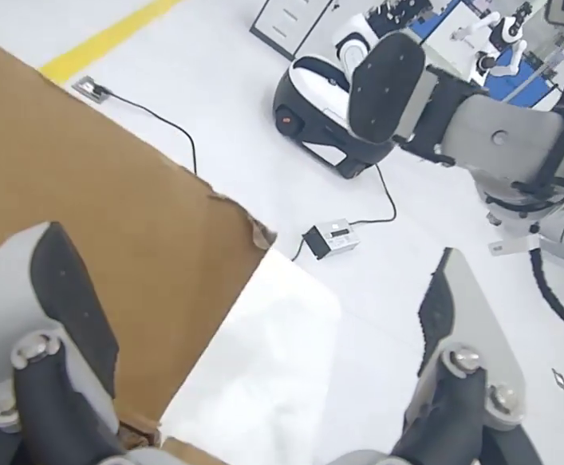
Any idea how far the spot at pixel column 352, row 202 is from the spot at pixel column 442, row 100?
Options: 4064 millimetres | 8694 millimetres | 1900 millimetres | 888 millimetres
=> 1900 millimetres
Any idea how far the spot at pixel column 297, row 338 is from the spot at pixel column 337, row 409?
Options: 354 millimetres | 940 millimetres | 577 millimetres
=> 940 millimetres
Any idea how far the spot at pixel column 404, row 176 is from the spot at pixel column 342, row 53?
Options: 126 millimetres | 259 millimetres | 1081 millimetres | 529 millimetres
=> 1081 millimetres
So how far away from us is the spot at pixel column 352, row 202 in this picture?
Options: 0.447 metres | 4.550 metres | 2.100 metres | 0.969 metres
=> 2.100 metres
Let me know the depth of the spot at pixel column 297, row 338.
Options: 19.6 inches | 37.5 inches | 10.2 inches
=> 19.6 inches
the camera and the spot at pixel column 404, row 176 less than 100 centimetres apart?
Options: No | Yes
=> No
